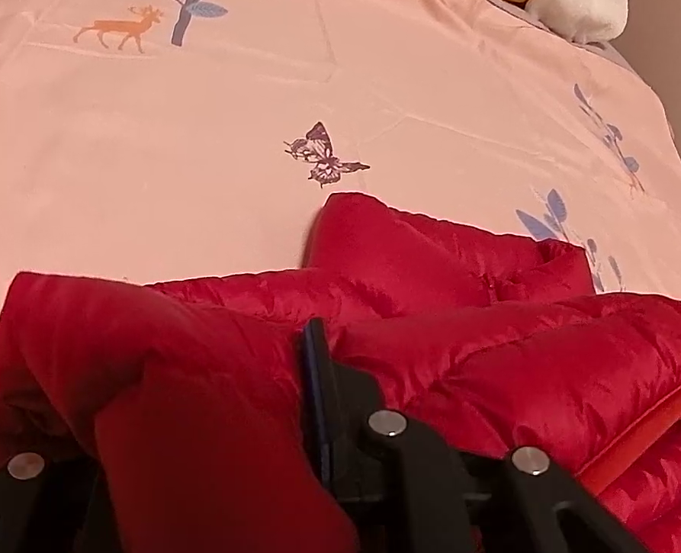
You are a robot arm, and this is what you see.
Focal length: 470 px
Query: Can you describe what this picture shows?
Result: A black gripper is at a puffy red quilted item lying on a pink bedspread printed with a butterfly, a deer and blue leaves.
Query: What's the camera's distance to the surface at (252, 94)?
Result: About 11.9 in.
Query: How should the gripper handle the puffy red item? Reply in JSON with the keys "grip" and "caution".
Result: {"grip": "Pinch a thick fold of the fabric between the jaws and lift slowly", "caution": "Avoid snagging or tearing the thin outer fabric"}
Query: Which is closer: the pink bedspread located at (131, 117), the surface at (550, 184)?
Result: The pink bedspread located at (131, 117).
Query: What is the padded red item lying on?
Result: A pink printed bedspread
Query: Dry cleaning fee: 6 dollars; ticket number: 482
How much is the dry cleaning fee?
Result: 6 dollars
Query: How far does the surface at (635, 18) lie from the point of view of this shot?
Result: About 44.6 in.
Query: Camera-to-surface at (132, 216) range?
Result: About 8.3 in.
